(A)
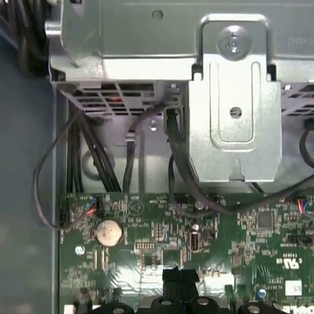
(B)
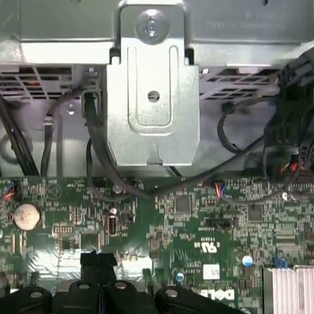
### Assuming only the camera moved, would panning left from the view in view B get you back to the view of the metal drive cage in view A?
Yes

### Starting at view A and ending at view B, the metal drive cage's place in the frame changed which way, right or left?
Left

